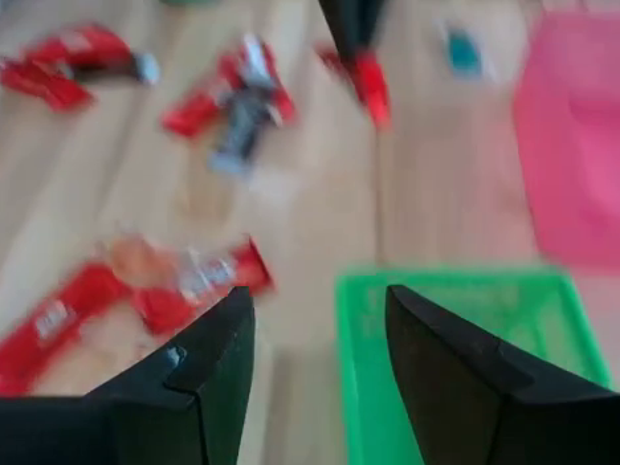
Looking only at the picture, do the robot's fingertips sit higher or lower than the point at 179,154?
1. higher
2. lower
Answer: 2
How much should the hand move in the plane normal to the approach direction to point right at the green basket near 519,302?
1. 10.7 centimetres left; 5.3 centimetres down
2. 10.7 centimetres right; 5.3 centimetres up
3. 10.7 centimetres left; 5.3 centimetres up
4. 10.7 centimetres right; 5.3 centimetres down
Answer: 4
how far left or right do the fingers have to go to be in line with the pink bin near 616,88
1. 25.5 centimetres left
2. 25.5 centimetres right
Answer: 2
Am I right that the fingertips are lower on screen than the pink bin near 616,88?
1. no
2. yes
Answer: 2
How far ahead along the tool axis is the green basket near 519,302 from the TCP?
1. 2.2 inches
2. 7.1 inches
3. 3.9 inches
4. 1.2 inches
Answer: 3
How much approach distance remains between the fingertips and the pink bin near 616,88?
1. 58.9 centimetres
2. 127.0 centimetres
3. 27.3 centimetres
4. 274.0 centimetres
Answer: 3
